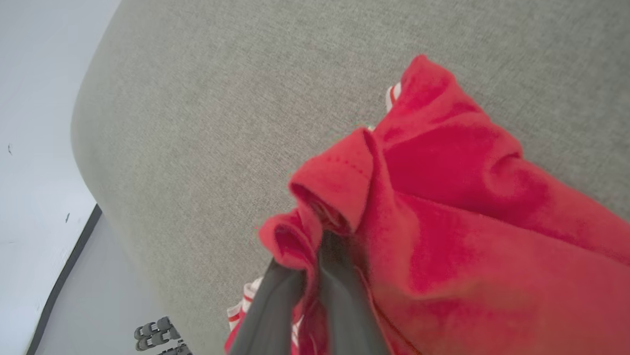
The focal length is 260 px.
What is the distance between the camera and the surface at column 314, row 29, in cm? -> About 16.6cm.
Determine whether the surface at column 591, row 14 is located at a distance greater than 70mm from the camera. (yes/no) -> Yes.
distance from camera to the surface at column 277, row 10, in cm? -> About 18.7cm.
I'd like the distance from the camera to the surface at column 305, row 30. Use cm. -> About 17.0cm.
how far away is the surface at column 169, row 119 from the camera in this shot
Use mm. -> About 233mm.
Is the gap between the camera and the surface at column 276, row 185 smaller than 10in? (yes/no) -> Yes.
